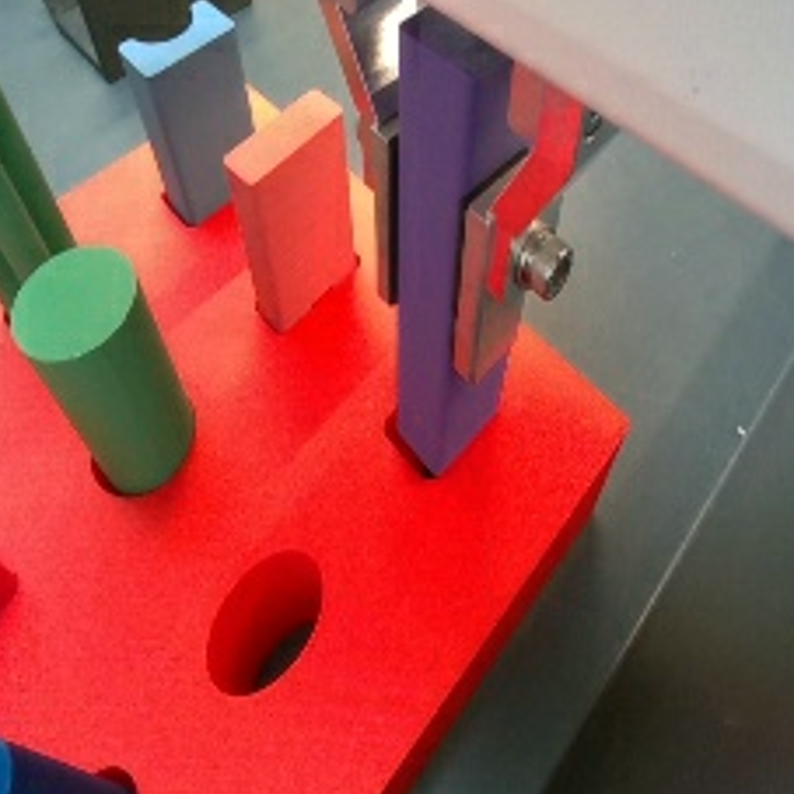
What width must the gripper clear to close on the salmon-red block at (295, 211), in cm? 4 cm
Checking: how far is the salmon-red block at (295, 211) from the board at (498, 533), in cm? 10 cm
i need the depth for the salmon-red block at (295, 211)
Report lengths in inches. 7 in
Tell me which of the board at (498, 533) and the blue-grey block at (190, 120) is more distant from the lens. The blue-grey block
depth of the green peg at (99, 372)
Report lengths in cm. 14 cm
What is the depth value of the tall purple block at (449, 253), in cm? 13 cm
